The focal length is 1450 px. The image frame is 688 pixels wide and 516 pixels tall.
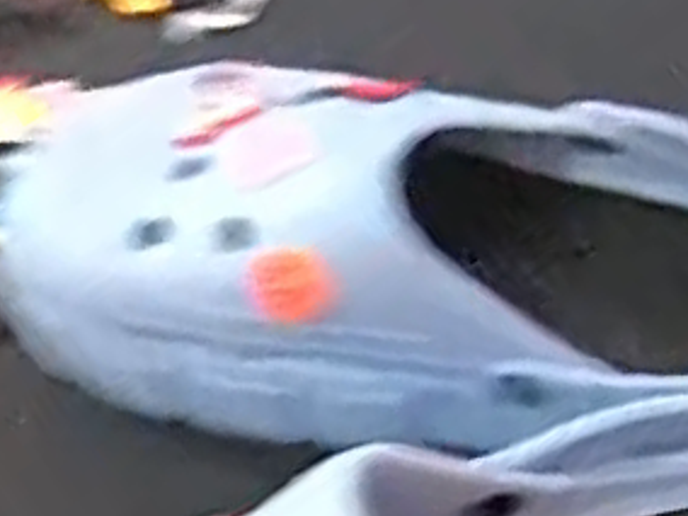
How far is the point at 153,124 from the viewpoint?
0.434 metres

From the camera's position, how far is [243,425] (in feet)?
1.446

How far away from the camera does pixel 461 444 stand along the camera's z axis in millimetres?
429

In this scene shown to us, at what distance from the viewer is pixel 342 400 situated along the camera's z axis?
424mm

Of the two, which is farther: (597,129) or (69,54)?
(69,54)

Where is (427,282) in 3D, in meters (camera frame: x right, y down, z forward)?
(0.022, 0.006, 0.382)

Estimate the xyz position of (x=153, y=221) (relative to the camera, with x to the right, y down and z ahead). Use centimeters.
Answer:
(-5.4, -1.0, 41.1)

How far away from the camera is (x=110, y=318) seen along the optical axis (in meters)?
0.422

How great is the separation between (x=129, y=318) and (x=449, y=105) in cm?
11.1

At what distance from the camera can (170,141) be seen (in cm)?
42.5

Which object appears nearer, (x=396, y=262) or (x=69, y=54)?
(x=396, y=262)

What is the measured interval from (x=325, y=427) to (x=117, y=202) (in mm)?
91

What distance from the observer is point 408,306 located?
391mm

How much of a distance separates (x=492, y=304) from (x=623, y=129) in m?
0.075

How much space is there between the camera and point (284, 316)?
0.399m

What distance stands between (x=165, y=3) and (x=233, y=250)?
10.17 inches

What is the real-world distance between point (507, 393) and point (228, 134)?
0.108m

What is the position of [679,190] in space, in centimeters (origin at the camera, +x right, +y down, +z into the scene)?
(9.7, -2.0, 43.0)

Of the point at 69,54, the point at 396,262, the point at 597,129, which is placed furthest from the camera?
the point at 69,54

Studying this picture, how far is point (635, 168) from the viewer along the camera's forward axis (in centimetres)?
43.4

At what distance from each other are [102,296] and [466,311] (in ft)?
0.351

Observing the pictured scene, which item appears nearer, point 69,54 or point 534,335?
point 534,335

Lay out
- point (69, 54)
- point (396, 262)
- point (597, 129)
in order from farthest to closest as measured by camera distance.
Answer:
point (69, 54), point (597, 129), point (396, 262)
